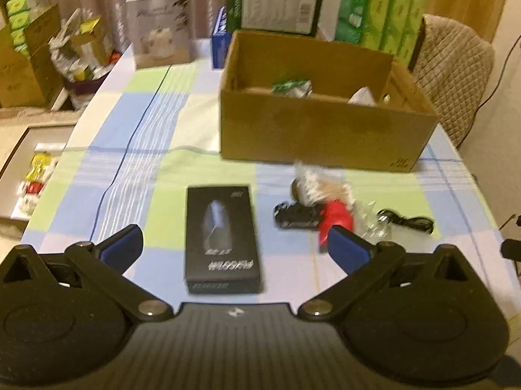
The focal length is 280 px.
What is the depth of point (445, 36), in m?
0.643
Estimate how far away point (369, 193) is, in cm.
40.2
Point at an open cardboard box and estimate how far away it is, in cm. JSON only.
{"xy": [319, 132], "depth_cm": 38.3}
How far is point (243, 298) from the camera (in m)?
0.291
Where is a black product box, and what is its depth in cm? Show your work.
Location: (223, 241)
Edges: (185, 240), (256, 240)
Size in pixels = 256 - 185 = 71 px
Physical size: about 7.7 cm
Depth = focal length * physical size / size in pixels = 280 * 7.7 / 71 = 30.4 cm
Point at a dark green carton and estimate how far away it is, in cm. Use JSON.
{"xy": [274, 4], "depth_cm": 51.6}
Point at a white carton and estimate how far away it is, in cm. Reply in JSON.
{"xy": [159, 26], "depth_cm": 55.9}
